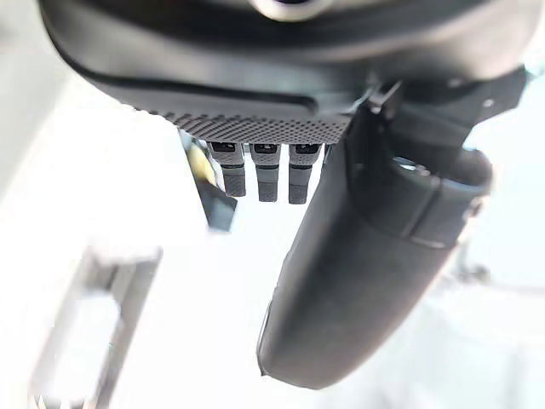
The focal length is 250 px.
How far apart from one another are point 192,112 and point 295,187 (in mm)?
117

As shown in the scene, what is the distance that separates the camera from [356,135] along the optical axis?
49 millimetres

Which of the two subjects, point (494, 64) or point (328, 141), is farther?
point (328, 141)

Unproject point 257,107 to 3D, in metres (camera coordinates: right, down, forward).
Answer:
(-0.006, -0.024, 0.054)

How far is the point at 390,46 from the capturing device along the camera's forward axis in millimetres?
41

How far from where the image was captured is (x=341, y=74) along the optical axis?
0.045 metres

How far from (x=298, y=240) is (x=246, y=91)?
0.111ft

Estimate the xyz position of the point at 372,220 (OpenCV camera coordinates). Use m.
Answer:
(0.016, 0.000, 0.047)

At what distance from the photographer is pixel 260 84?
0.048m

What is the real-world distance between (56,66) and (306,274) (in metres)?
0.247

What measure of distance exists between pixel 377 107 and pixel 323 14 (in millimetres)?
19

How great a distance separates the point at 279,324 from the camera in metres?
0.068

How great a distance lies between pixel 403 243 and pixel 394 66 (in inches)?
1.23

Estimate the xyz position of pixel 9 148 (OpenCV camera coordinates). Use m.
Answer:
(-0.184, -0.046, 0.164)

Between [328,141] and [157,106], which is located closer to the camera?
[157,106]

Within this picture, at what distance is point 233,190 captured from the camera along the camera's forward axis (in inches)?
6.67

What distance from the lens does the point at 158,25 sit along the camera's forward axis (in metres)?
0.040

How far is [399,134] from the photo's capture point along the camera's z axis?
48mm

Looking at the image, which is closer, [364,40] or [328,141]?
[364,40]

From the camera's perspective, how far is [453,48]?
4.0cm

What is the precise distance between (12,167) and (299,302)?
21.7cm
